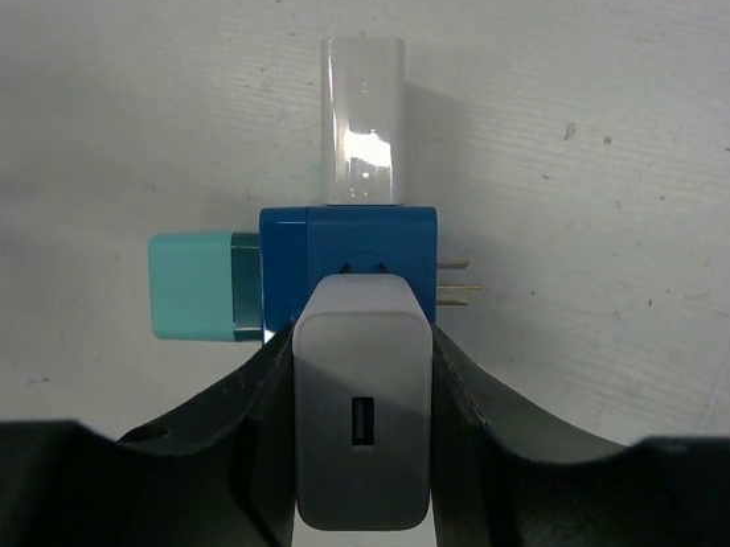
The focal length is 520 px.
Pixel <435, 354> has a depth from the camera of 11.9 centimetres.
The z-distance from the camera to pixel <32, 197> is 26.9 centimetres.
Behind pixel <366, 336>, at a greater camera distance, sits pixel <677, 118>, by 8.7 centimetres.
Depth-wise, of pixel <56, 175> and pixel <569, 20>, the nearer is pixel <569, 20>.
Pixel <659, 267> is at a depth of 20.7 centimetres.
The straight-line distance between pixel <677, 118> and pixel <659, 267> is 5.9 centimetres.
